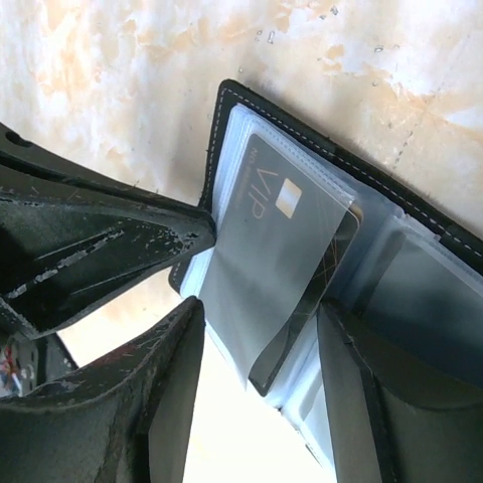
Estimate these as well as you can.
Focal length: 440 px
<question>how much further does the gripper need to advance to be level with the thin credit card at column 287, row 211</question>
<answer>0.021 meters.</answer>
